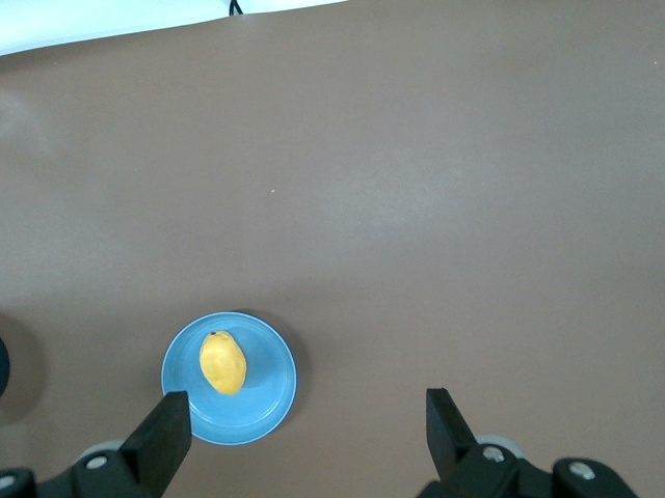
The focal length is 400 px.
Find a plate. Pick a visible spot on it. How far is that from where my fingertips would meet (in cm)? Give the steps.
Where the fingertips would meet: at (308, 396), depth ≈ 16.4 cm
Plate: at (265, 398), depth ≈ 60.5 cm
Ahead = object depth - fingertip depth = 60.5 - 16.4 = 44.1 cm
Right of the fingertips ≈ -9.4 cm
Down from the fingertips ≈ 16.5 cm
Straight-line distance = √(ahead² + right² + down²) = √(44.1² + (-9.4)² + 16.5²) = 48.0 cm
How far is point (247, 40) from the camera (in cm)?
58.7
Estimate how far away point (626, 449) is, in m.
0.610
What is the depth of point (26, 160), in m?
0.596
